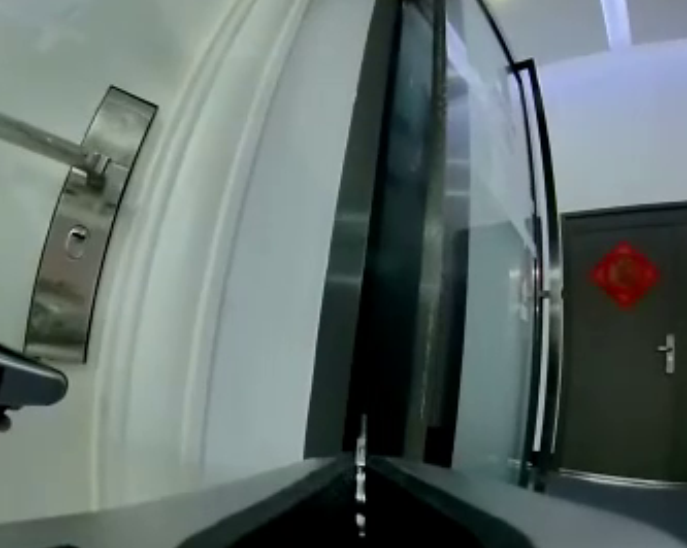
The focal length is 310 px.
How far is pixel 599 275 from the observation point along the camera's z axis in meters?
2.29

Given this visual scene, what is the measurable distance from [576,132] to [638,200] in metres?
1.01

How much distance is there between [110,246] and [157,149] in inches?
5.33

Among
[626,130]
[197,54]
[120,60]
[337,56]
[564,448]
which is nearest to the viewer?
[120,60]

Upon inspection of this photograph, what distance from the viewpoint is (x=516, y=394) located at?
76.6 cm

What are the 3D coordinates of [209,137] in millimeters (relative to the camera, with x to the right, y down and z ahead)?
(-174, -180, 381)

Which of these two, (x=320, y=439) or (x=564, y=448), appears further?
(x=564, y=448)

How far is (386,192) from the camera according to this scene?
20.14 inches

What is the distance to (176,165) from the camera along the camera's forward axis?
0.36 meters

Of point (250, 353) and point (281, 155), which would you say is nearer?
point (250, 353)

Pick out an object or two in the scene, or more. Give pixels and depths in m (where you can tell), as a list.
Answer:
- metal post [555, 332]: 0.960 m
- thin metal key [362, 458]

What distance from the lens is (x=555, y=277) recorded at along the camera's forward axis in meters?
1.01

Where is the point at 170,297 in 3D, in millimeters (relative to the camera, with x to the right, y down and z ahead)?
(-196, 23, 329)

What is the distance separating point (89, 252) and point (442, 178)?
485mm

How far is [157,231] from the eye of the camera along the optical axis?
1.097 feet

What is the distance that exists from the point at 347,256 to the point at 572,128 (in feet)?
12.00

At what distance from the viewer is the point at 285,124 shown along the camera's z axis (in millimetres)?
478

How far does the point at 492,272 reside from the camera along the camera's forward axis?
660 mm
